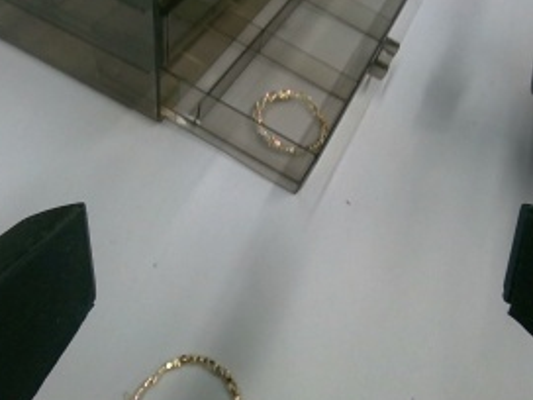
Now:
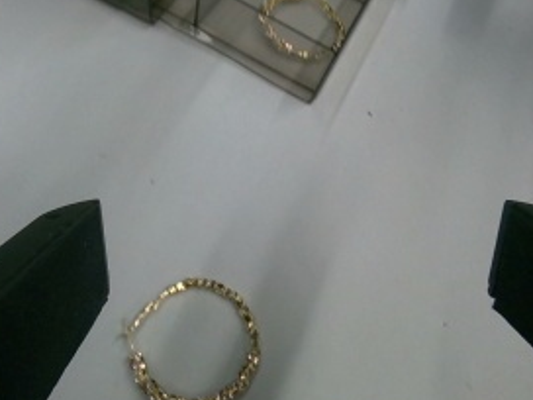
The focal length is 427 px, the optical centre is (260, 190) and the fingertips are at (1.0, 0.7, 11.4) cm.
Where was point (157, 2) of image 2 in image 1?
[164, 102]
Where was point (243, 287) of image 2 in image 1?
[232, 363]
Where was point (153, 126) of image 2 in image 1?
[156, 214]
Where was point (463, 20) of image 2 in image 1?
[432, 115]
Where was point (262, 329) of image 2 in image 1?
out of view
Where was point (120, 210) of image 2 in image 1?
[125, 291]
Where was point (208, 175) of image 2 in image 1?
[204, 259]
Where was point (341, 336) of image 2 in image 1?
out of view
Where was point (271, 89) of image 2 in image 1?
[261, 180]
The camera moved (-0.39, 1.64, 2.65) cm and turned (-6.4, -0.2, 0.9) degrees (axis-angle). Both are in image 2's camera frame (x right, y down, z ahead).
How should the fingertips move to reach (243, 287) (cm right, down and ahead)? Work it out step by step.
In image 1: (232, 363)
Lens distortion: small
Without the rotation = (232, 363) rotated by (6.4, 0.2, -0.9) degrees = (237, 310)
Disparity in y = 310 − 287 = 23 px
Pixels from centre = 310 − 190 = 120 px
Depth = (focal length × move down − pixels from centre × move ahead) ÷ disparity = (427 × 1.64 − 120 × 2.65) ÷ 23 = (700.28 − 318) ÷ 23 = 382.28 ÷ 23 = 16.6 cm
Right of the camera = (x − centre x) × depth ÷ focal length = (243 − 260) × 16.6 ÷ 427 = -0.7 cm
Down from the camera = (y − centre y) × depth ÷ focal length = (287 − 190) × 16.6 ÷ 427 = 3.8 cm
Offset = (right, down, depth) − fingertips = (-0.7, 3.8, 16.6) − (1.0, 0.7, 11.4) = (-1.7, 3.1, 5.2) cm
Is that point where the fingertips would close? no
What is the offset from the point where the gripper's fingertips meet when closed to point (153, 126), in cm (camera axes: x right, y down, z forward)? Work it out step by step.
In image 1: (156, 214)
Lens distortion: small
Without the rotation = (156, 214) rotated by (6.4, 0.2, -0.9) degrees = (158, 168)
Disparity in y = 168 − 126 = 42 px
Pixels from centre = 168 − 190 = -22 px
Depth = (focal length × move down − pixels from centre × move ahead) ÷ disparity = (427 × 1.64 − (-22) × 2.65) ÷ 42 = (700.28 − (-58.3)) ÷ 42 = 758.58 ÷ 42 = 18.1 cm
Right of the camera = (x − centre x) × depth ÷ focal length = (153 − 260) × 18.1 ÷ 427 = -4.5 cm
Down from the camera = (y − centre y) × depth ÷ focal length = (126 − 190) × 18.1 ÷ 427 = -2.7 cm
Offset = (right, down, depth) − fingertips = (-4.5, -2.7, 18.1) − (1.0, 0.7, 11.4) = (-5.5, -3.4, 6.7) cm
Is that point where the fingertips would close? no
